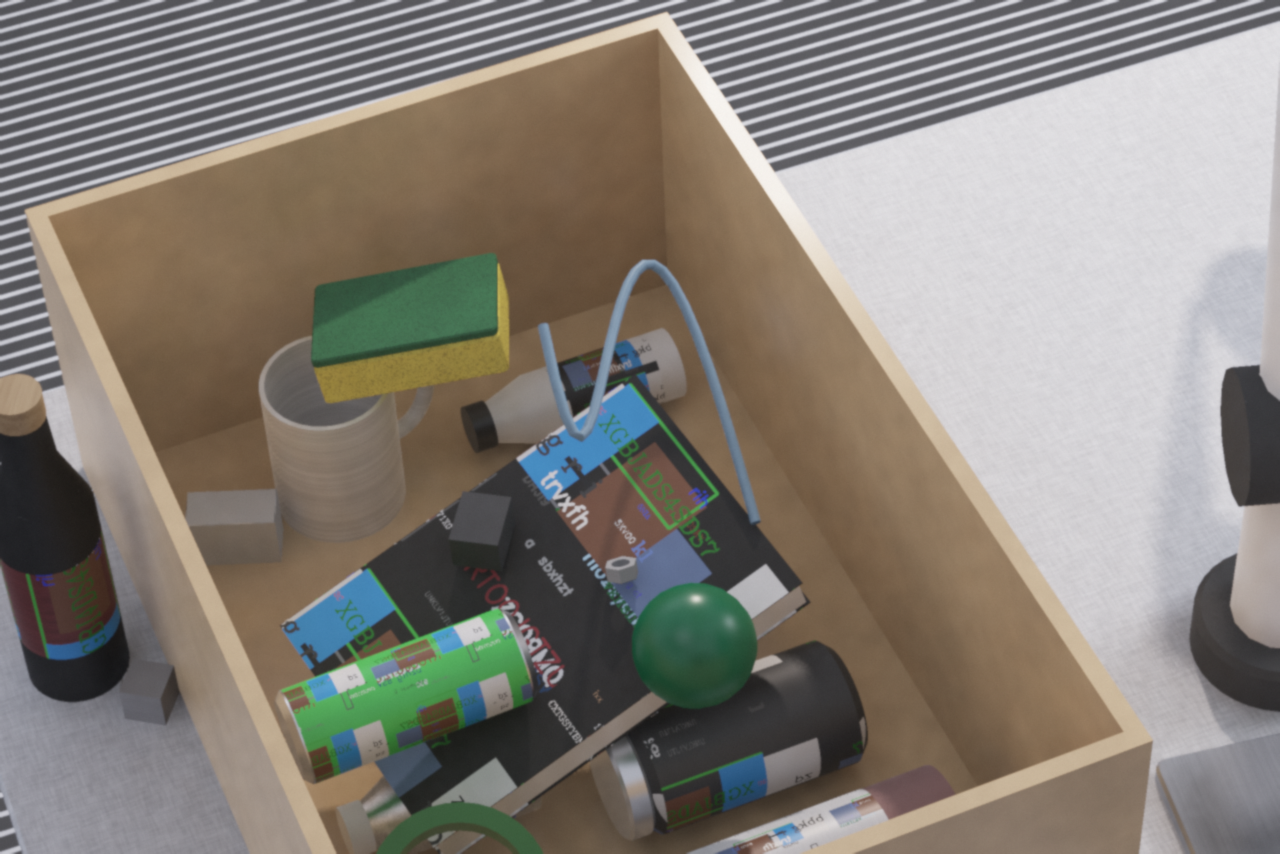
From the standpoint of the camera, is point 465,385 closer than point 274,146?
No

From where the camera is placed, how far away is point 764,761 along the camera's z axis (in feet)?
6.300

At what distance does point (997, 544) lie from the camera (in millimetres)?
1808

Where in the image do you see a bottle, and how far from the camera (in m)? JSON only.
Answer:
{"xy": [54, 557], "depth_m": 1.941}

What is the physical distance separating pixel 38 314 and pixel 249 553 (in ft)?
3.496

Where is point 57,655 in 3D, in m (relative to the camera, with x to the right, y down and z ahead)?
(-0.334, 0.131, 2.003)

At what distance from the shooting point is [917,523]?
75.63 inches

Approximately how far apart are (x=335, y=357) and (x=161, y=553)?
0.595 feet

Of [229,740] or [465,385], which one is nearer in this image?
[229,740]

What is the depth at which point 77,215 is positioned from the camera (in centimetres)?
200.2

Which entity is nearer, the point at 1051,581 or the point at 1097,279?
the point at 1051,581

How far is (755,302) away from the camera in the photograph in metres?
2.076

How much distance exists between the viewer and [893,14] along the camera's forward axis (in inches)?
131.14

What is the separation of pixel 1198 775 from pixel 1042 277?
0.411 m

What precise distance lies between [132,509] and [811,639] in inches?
15.80

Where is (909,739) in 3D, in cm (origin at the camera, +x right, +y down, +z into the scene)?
(15.4, 17.8, 199.3)

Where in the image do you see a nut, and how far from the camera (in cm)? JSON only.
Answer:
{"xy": [621, 570], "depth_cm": 190.3}

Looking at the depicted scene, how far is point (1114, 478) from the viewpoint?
6.972 ft

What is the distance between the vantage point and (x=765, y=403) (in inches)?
83.60
